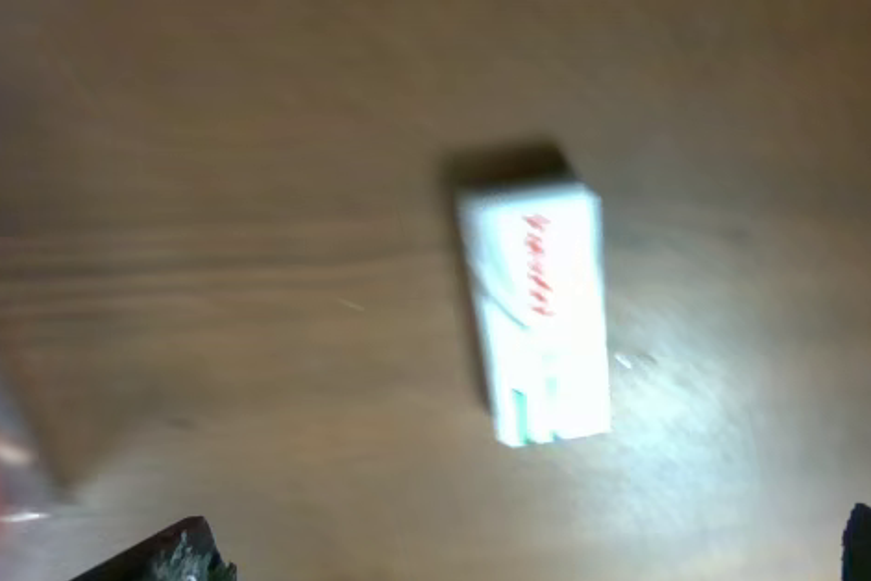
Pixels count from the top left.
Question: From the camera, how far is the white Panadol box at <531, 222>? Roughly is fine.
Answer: 0.24 m.

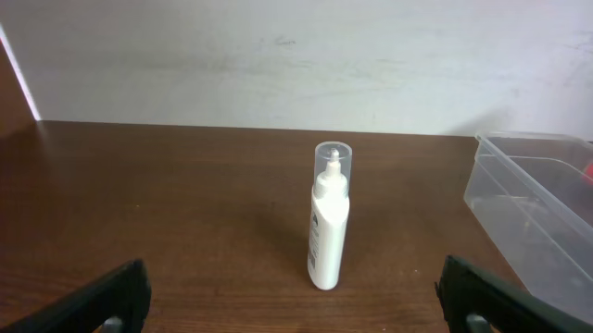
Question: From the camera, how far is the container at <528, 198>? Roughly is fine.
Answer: 0.29 m.

